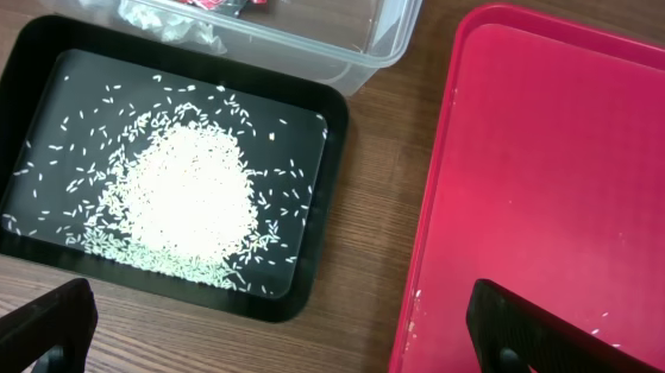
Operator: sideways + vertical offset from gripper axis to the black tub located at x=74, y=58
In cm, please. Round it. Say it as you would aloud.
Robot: left: nineteen centimetres; up: one centimetre
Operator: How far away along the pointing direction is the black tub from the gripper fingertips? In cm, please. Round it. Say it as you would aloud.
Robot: twenty-eight centimetres
